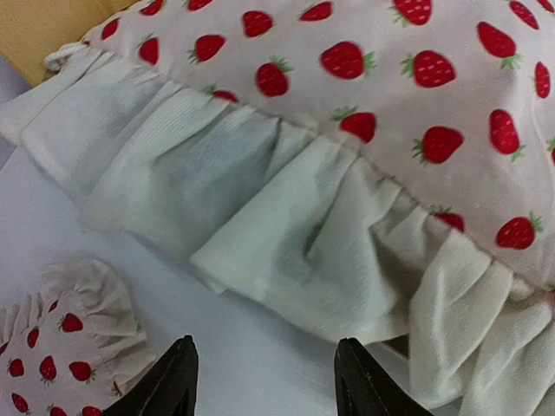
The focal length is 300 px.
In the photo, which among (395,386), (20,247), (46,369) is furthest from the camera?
(20,247)

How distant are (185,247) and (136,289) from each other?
0.182 feet

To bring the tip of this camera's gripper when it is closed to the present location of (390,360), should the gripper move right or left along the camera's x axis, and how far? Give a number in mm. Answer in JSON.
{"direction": "right", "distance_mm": 99}

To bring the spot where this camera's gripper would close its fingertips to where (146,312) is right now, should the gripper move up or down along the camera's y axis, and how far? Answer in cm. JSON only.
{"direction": "down", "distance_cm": 3.6}

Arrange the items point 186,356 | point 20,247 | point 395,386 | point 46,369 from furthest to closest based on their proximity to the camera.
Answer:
point 20,247
point 46,369
point 186,356
point 395,386

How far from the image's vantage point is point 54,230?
0.799 feet

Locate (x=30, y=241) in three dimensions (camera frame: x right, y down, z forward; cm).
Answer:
(-25.5, 4.1, 24.3)

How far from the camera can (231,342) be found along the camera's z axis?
0.701ft

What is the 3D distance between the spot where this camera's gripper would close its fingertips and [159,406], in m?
0.043

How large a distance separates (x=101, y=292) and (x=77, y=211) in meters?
0.097

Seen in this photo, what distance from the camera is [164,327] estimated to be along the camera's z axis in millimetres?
216

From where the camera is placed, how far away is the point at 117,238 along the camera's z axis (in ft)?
0.780

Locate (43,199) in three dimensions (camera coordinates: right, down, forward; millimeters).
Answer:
(-243, -3, 255)

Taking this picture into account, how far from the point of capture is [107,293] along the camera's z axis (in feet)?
0.655

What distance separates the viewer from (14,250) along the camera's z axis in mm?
240

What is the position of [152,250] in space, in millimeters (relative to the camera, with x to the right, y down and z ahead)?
(-99, 41, 236)

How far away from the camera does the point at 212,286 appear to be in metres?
0.227

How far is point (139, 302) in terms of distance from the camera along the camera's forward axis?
0.708 feet

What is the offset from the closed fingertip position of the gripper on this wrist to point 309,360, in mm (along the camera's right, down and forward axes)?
(32, 70, 114)

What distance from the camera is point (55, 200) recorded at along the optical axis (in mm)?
254

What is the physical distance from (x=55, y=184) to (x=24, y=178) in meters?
0.059

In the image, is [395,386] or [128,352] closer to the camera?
[395,386]

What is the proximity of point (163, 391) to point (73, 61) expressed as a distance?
15.29 inches

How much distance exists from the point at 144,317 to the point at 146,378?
16.7 centimetres

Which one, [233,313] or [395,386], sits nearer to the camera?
[395,386]

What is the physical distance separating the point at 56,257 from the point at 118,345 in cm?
11.7

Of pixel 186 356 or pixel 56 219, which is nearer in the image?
pixel 186 356
